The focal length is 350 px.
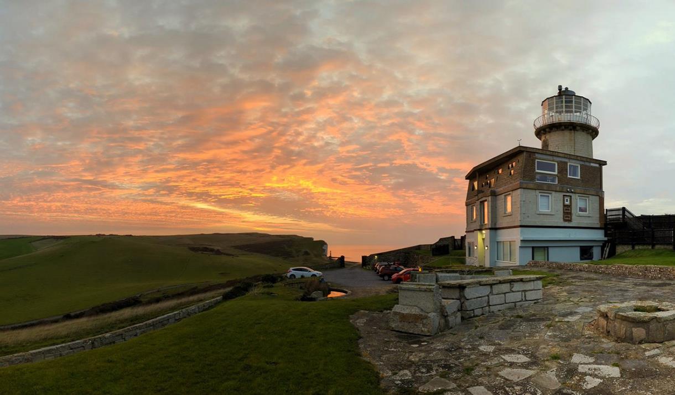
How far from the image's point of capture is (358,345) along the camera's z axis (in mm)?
10914

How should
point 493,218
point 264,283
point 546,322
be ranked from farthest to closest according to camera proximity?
point 493,218 → point 264,283 → point 546,322

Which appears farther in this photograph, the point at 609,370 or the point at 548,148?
the point at 548,148

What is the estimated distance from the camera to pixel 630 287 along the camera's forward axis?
16.9 metres

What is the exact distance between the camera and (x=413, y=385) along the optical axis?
8125 mm

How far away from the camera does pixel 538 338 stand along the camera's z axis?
1012 cm

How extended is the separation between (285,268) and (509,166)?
52350mm

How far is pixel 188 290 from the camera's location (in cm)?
3888

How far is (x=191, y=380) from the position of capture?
28.7ft

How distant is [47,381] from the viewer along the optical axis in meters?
8.84

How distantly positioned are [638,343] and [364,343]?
7150mm

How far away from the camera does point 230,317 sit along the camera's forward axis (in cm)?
1470

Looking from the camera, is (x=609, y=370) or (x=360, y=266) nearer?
(x=609, y=370)

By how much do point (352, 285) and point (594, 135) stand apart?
34.5 meters

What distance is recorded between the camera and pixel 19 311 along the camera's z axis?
3556 cm

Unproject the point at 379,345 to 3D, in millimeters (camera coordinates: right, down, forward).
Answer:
(1336, 4662, 11008)

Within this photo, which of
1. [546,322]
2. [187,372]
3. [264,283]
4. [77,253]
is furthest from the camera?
[77,253]

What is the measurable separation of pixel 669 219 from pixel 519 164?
19.6m

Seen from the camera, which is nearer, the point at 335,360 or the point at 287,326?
the point at 335,360

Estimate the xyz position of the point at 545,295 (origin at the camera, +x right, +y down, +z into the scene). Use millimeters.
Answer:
(9667, 4545, 16188)

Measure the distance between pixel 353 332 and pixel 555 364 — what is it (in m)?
5.91

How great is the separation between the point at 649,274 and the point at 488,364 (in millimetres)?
18153

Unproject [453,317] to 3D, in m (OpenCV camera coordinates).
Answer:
(4.12, 4.25, 12.34)
